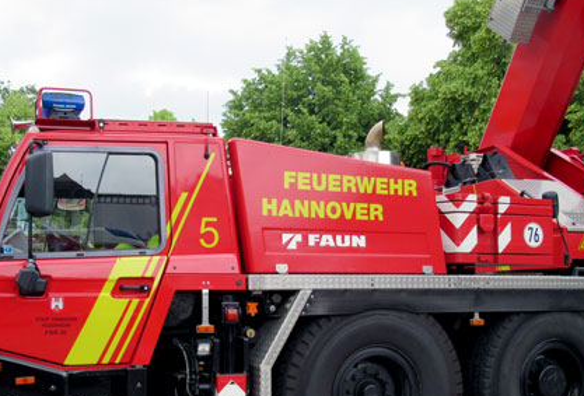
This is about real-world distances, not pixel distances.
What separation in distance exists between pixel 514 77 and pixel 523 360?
3128mm

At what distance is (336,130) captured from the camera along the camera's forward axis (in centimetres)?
2862

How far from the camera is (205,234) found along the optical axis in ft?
15.9

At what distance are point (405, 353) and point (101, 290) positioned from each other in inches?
85.5

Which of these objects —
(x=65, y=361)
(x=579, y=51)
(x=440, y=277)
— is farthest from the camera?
(x=579, y=51)

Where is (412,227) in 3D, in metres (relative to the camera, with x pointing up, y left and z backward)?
(-0.22, -0.91, -5.50)

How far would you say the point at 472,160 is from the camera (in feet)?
23.4

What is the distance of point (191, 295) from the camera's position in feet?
15.9

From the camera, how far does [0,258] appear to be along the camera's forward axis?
4.59 meters

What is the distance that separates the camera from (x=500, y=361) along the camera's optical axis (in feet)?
18.2

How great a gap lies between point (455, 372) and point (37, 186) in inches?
126

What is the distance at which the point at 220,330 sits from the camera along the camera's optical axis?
189 inches

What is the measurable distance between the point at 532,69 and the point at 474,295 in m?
2.84

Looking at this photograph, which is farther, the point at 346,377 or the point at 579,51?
the point at 579,51

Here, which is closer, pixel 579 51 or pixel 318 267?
pixel 318 267

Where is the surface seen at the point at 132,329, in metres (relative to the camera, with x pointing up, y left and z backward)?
(-0.84, 1.02, -4.60)

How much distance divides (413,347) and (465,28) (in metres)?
18.0

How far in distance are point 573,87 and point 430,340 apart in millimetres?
3409

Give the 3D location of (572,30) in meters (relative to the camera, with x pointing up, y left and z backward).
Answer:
(1.60, -2.67, -7.05)

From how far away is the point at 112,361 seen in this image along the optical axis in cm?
457

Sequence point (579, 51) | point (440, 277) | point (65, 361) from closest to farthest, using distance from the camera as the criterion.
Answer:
point (65, 361) → point (440, 277) → point (579, 51)

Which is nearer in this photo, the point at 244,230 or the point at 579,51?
the point at 244,230

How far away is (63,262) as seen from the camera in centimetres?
458
